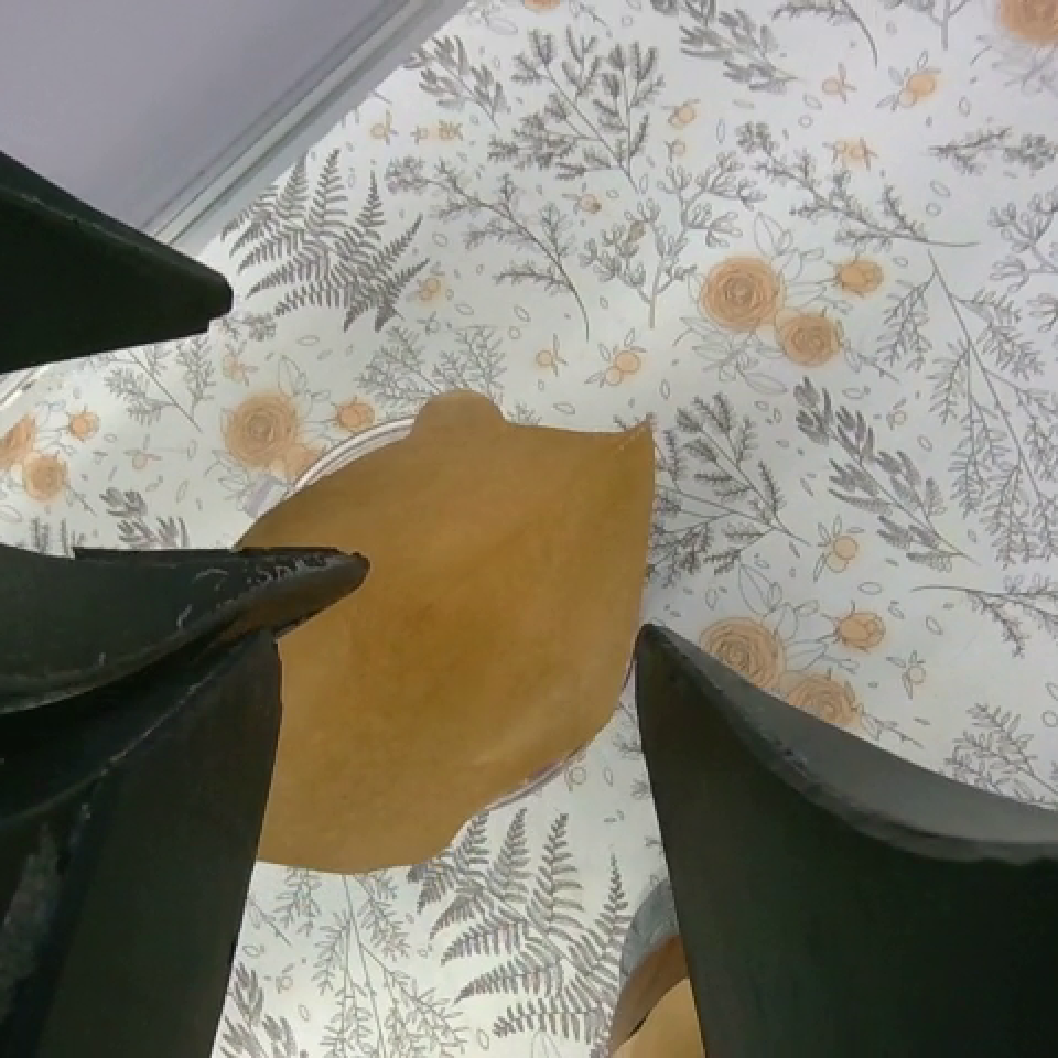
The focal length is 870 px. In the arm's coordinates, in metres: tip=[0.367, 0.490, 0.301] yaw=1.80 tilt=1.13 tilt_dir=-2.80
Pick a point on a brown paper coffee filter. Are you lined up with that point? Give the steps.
Brown paper coffee filter: pixel (470, 666)
Going straight down, the gripper lands at: (495, 670)
Offset right in the image ≈ -0.005 m
Offset up in the image ≈ 0.000 m
Image right, in the arm's axes = (cos(yaw), sin(yaw)) = (cos(1.80), sin(1.80)) = (-0.227, 0.974)
Image up, in the arm's axes = (-sin(yaw), cos(yaw)) = (-0.974, -0.227)
Move = offset right * image right + offset up * image up = -0.005 * (-0.227, 0.974) + 0.000 * (-0.974, -0.227) = (0.001, -0.005) m
New position = tip + move = (0.367, 0.490) + (0.001, -0.005) = (0.368, 0.485) m
Length of the move = sqrt(0.001^2 + (-0.005)^2) = 0.005 m
Lined up (within 0.02 m)? 0.005 < 0.02, so yes
